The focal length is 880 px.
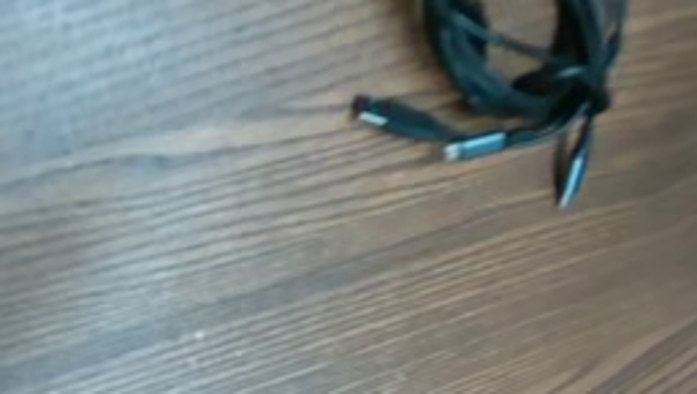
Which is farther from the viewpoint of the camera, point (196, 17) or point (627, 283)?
point (627, 283)

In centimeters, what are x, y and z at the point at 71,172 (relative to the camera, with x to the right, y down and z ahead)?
(-10.7, -1.0, 33.9)

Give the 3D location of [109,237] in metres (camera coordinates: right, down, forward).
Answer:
(-0.094, 0.015, 0.348)

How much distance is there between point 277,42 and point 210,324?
0.121 metres

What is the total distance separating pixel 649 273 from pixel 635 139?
0.233 ft

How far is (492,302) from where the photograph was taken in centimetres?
43.1

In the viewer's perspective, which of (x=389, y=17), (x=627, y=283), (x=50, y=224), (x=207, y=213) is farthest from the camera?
(x=627, y=283)

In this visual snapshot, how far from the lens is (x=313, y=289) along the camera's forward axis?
1.276 feet

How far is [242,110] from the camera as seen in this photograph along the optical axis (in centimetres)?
36.7

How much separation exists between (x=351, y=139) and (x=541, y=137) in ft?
0.301

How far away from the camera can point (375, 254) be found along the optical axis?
40.1cm

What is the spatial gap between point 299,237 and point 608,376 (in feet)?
0.626

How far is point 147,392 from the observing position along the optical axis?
1.187 ft

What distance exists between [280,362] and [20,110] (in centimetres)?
15.1

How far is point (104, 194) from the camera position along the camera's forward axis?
345 mm

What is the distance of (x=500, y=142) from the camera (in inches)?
15.70

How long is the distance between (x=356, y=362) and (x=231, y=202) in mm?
94

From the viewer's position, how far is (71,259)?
343mm

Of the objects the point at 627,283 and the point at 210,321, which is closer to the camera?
the point at 210,321

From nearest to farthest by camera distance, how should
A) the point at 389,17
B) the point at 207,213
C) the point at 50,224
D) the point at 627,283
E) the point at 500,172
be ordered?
the point at 50,224 → the point at 207,213 → the point at 389,17 → the point at 500,172 → the point at 627,283

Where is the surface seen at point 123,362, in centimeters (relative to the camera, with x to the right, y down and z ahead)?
(-8.9, 6.5, 35.6)

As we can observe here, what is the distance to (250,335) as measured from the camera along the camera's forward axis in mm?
379
